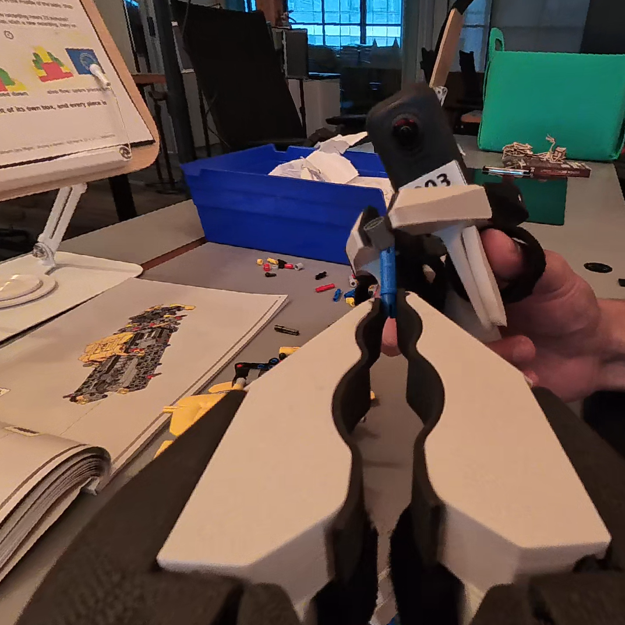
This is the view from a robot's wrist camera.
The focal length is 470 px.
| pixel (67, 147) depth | 49 cm |
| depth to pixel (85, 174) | 51 cm |
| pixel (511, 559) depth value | 6 cm |
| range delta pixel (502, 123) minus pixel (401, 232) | 119 cm |
